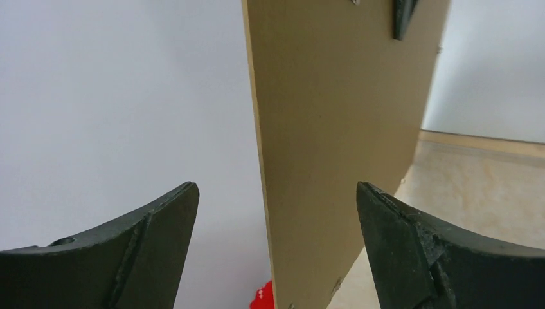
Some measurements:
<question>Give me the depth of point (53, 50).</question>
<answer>About 520 mm.</answer>
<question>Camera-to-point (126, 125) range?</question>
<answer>592 mm from the camera.</answer>
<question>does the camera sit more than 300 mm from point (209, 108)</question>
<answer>Yes.</answer>
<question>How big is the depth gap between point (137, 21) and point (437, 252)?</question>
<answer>It's 515 mm farther away.</answer>
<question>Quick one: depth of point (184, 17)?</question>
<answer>About 636 mm from the camera.</answer>
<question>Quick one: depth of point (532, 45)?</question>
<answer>Estimated at 395 mm.</answer>
